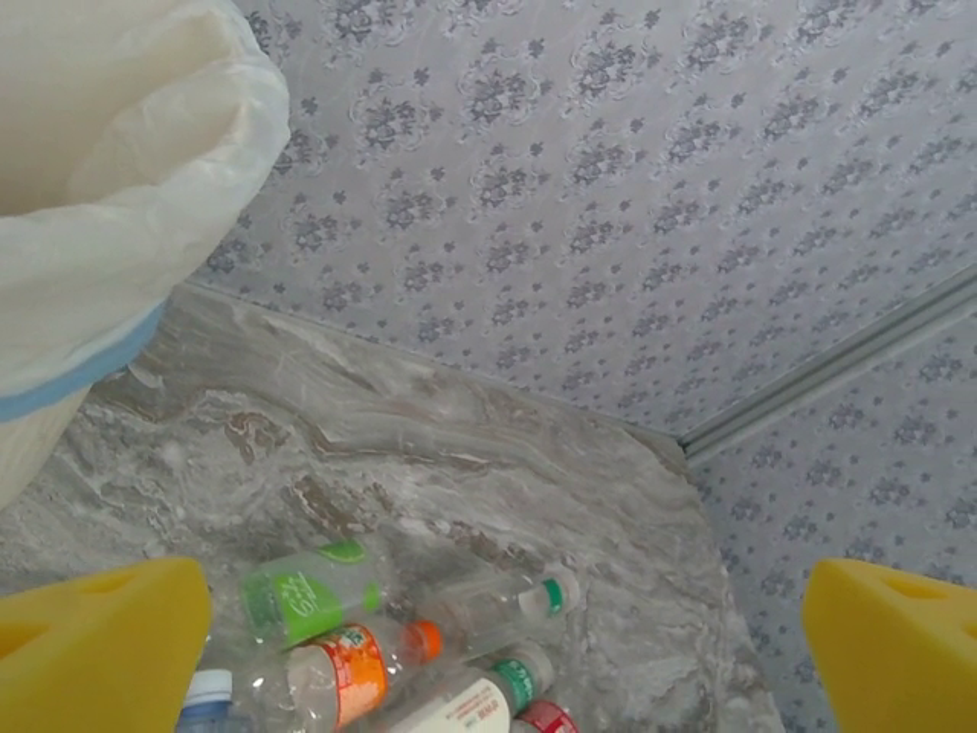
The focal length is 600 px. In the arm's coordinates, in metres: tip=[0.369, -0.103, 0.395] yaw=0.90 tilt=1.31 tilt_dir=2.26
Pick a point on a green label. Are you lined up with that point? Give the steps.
Green label: pixel (310, 607)
Spot straight below the gripper: below the picture
Offset right in the picture ≈ 0.085 m
Offset up in the picture ≈ 0.128 m
Picture right, in the arm's axes = (cos(yaw), sin(yaw)) = (cos(0.90), sin(0.90)) = (0.622, 0.783)
Picture up, in the arm's axes = (-sin(yaw), cos(yaw)) = (-0.783, 0.622)
Move = offset right × picture right + offset up × picture up = 0.085 × (0.622, 0.783) + 0.128 × (-0.783, 0.622) = (-0.047, 0.146) m
Target = tip + move = (0.369, -0.103) + (-0.047, 0.146) = (0.322, 0.043) m
Length of the move = √((-0.047)² + 0.146²) = 0.153 m
Lined up (within 0.02 m)? 0.153 ≥ 0.02, so no
